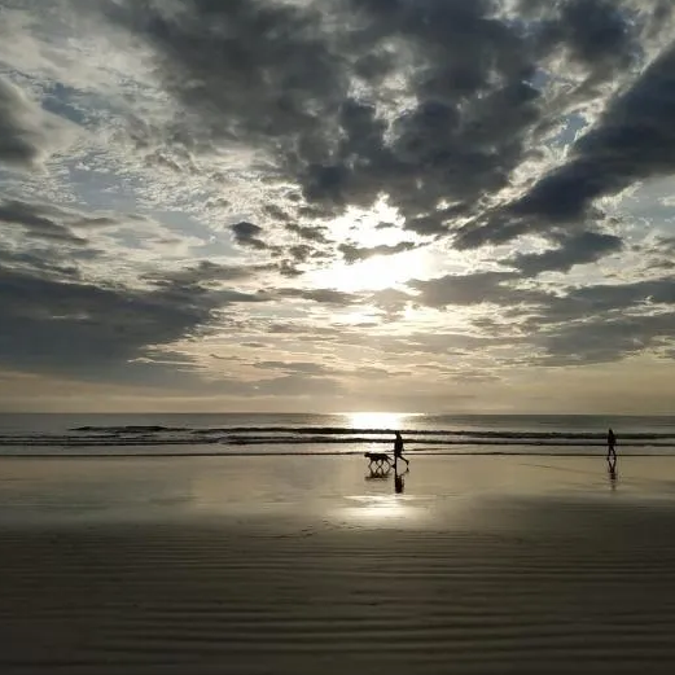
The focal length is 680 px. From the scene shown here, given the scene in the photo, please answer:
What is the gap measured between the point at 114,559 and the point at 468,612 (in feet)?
19.1

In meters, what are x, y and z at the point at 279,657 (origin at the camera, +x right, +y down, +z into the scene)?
(-0.55, 3.02, 6.41)

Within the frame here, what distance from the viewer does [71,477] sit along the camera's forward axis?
994 inches

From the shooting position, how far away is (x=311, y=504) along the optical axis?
59.3ft

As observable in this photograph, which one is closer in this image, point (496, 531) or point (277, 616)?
point (277, 616)

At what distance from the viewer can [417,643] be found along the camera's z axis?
6844 mm

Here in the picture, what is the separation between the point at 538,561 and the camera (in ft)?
35.3

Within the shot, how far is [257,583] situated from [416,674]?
3586 millimetres

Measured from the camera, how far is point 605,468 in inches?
1274

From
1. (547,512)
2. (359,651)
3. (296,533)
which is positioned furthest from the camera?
(547,512)

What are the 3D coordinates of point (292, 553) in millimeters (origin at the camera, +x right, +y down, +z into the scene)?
(-746, 3547, 11104)

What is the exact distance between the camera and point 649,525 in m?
14.8

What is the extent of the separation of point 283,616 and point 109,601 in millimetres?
2245

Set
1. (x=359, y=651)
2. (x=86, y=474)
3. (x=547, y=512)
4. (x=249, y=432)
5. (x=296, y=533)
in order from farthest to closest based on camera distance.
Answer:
(x=249, y=432)
(x=86, y=474)
(x=547, y=512)
(x=296, y=533)
(x=359, y=651)

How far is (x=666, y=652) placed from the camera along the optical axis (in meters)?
6.68

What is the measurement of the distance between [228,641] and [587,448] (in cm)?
4636

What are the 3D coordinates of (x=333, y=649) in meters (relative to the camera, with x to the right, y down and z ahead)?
(-0.04, 3.05, 6.65)

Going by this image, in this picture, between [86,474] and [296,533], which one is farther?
[86,474]

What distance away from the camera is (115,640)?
6.77 meters

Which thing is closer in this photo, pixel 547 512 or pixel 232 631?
pixel 232 631

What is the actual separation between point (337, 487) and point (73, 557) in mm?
13025

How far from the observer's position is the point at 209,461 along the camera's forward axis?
33841 millimetres

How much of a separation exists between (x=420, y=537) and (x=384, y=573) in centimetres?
321
